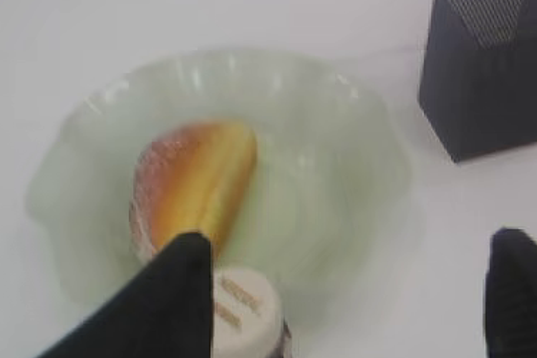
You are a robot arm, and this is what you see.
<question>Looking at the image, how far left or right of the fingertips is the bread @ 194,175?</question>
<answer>Left 8.6 cm</answer>
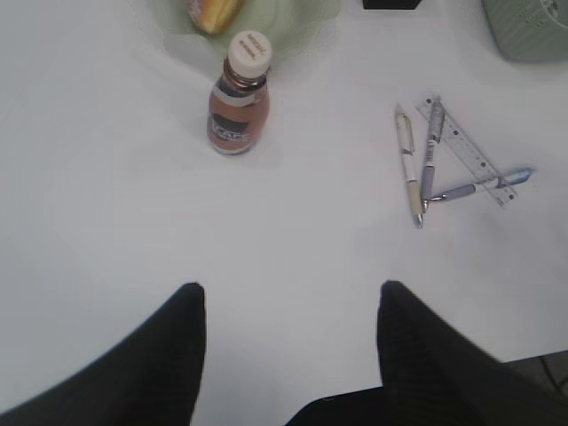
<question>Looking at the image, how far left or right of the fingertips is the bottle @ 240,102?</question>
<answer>Left 4.2 cm</answer>
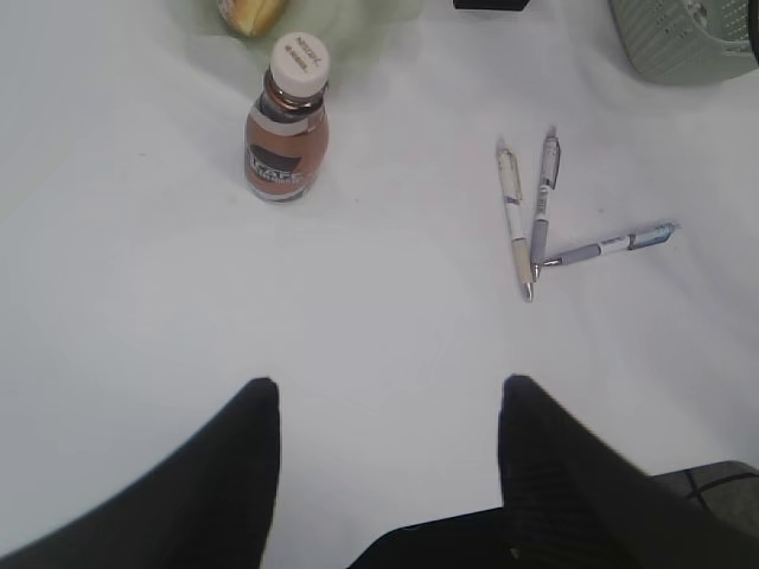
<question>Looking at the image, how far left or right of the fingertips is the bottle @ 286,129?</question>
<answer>Left 6.3 cm</answer>
